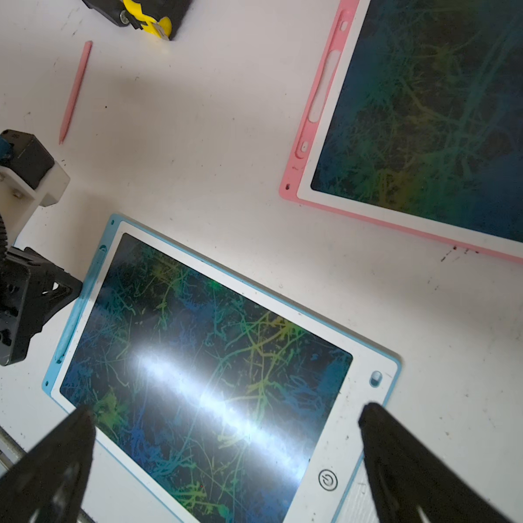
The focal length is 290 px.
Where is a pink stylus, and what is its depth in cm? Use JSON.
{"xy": [75, 90], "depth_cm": 34.5}
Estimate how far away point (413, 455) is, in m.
0.07
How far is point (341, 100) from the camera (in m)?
0.24
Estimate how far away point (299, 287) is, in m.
0.23
